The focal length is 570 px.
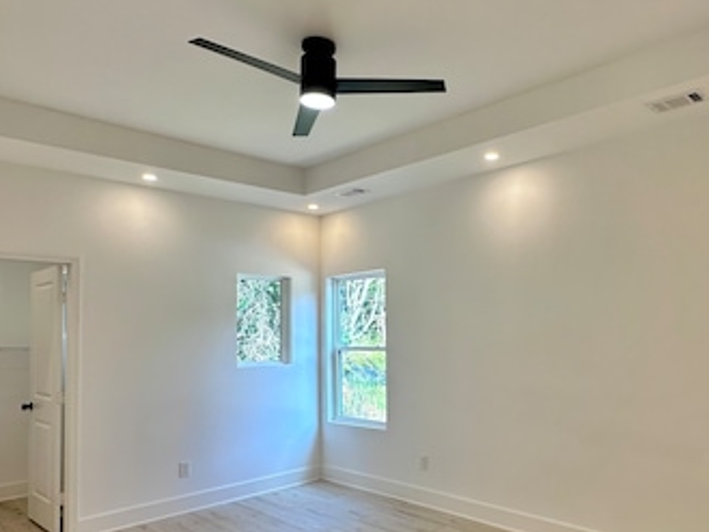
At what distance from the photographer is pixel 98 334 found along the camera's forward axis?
4.81m

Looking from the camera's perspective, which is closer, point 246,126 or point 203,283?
point 246,126

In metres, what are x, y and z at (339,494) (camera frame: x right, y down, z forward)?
(-0.10, 2.17, 5.35)

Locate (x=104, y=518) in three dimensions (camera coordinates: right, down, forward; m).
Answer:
(-1.88, 1.98, 4.67)

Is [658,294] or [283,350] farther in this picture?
[283,350]

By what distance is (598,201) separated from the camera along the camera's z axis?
12.4 feet

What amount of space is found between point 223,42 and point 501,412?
3.12m

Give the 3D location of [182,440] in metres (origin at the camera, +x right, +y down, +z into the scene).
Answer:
(-1.43, 1.53, 5.13)

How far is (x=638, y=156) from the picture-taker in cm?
355

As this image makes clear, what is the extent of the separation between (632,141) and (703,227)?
76 cm

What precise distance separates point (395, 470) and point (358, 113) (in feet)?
10.3

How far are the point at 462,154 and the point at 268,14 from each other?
1.74m

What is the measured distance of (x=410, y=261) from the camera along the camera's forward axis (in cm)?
514

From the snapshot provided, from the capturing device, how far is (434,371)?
4.86m

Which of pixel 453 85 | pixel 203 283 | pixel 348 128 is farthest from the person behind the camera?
pixel 203 283

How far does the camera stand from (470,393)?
4.53m

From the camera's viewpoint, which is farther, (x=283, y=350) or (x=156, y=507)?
(x=283, y=350)

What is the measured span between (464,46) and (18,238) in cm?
343

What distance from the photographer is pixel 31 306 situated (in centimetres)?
604

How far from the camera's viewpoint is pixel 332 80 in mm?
2946

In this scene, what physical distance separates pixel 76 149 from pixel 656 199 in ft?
12.7

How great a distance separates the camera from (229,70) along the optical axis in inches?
138

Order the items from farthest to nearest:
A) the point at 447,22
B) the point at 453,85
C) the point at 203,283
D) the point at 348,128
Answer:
the point at 203,283 > the point at 348,128 > the point at 453,85 > the point at 447,22
